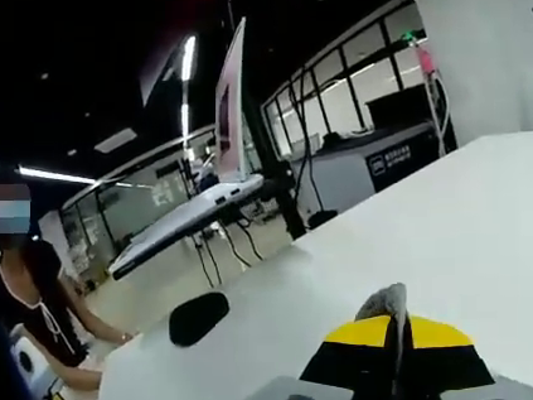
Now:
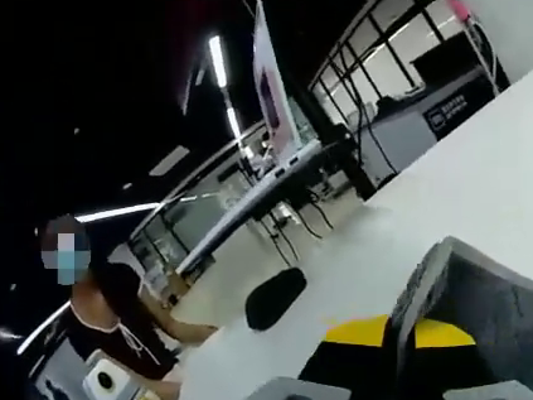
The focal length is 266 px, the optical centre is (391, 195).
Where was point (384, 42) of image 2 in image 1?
[346, 77]
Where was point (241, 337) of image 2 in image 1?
[162, 349]
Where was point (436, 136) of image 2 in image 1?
[374, 184]
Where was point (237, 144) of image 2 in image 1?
[182, 143]
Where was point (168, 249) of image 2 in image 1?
[95, 230]
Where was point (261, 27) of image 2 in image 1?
[237, 44]
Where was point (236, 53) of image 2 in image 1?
[206, 51]
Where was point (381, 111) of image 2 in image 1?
[325, 146]
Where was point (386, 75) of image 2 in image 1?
[339, 110]
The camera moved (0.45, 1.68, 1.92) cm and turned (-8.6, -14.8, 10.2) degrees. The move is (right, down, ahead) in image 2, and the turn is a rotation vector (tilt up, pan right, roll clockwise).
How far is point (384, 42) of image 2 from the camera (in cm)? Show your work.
Match in image 1: (346, 77)
Lens distortion: too large to triangulate
Depth: about 369.3 cm
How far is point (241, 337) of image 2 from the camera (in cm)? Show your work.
Match in image 1: (162, 349)
Lens distortion: too large to triangulate
Depth: about 26.5 cm
